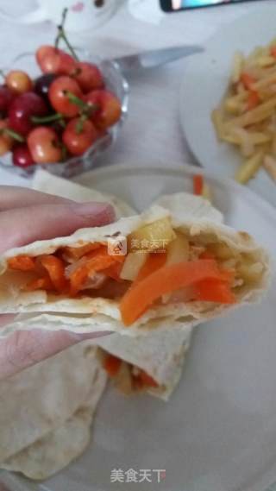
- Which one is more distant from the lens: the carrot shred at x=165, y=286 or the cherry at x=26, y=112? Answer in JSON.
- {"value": "cherry"}
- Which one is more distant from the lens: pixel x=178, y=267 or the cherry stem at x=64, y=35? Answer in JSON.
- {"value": "cherry stem at x=64, y=35"}
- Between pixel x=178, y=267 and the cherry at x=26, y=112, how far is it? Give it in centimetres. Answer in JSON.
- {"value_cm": 16.4}
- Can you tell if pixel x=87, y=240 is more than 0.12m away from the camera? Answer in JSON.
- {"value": true}
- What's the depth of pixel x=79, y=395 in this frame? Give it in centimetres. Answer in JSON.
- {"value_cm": 39.9}
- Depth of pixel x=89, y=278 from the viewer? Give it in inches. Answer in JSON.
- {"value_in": 12.4}
